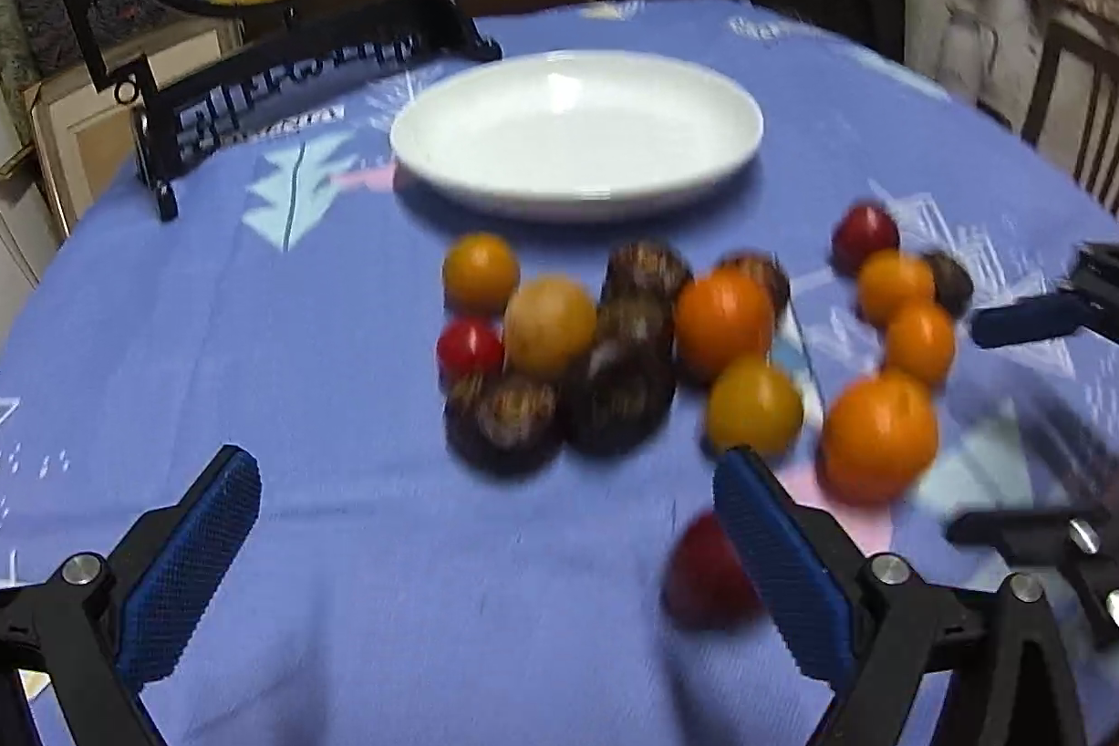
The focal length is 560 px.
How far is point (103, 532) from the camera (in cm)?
18.8
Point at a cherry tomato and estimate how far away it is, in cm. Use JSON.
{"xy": [471, 344], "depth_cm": 22.4}
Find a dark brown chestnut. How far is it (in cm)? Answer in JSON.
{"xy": [617, 394], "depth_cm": 19.0}
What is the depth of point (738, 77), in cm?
45.9
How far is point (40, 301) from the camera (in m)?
0.346
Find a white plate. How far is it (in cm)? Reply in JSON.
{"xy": [566, 134], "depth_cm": 39.5}
